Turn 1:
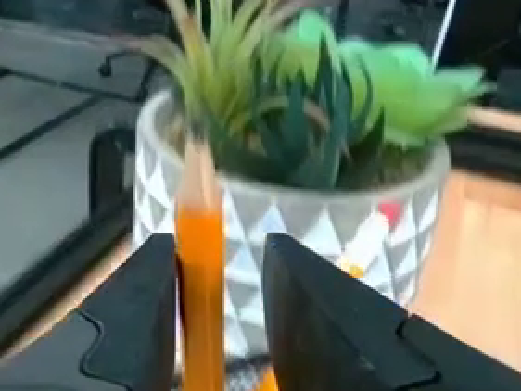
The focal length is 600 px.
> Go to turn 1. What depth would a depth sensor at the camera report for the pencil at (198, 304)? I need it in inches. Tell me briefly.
Roughly 4.1 inches.
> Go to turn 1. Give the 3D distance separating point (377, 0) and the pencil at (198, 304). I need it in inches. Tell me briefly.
roughly 37.4 inches
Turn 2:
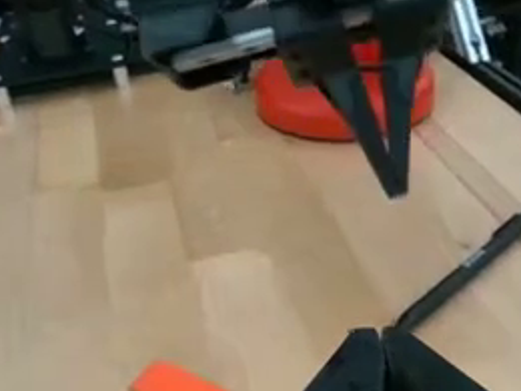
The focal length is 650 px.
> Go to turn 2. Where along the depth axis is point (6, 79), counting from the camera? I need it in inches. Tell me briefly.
23.8 inches, roughly.
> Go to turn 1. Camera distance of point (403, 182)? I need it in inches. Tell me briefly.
9.2 inches, roughly.
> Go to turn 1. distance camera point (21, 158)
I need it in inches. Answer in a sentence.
It's about 86.3 inches away.
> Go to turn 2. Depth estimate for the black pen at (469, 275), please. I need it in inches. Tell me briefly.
Somewhere near 13.7 inches.
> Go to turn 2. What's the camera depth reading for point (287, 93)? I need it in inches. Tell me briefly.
Maybe 20.3 inches.
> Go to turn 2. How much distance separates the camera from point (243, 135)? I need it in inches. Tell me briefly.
20.4 inches, roughly.
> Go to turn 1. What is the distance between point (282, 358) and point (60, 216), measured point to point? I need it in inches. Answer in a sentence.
My estimate is 76.0 inches.
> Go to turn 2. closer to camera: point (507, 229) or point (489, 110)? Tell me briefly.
point (507, 229)
